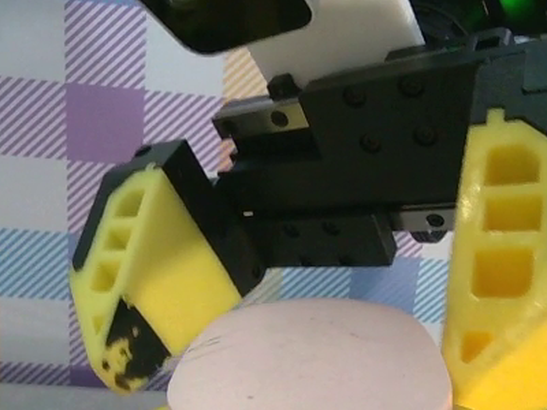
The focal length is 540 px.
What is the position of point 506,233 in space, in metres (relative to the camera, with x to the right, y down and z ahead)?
(0.043, 0.005, 0.096)

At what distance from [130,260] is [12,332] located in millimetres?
629

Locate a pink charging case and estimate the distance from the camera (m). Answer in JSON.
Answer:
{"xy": [311, 409], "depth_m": 0.064}

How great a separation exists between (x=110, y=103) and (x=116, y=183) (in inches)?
19.55

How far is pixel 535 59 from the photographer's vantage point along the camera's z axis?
11.5 cm

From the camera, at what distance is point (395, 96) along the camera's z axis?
0.140 m

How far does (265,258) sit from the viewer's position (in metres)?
0.202

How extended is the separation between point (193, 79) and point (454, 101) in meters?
0.529

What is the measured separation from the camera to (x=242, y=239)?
194mm

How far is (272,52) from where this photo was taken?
164mm

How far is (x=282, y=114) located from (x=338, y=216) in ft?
0.122

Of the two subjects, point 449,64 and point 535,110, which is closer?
point 535,110

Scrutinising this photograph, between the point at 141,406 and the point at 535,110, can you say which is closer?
the point at 535,110

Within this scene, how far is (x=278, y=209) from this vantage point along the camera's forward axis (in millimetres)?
188

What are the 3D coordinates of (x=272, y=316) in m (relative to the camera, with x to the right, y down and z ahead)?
(0.000, 0.020, 0.096)

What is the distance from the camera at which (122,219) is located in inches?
6.28

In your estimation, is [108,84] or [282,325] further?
[108,84]

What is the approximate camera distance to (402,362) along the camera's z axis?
0.252 feet
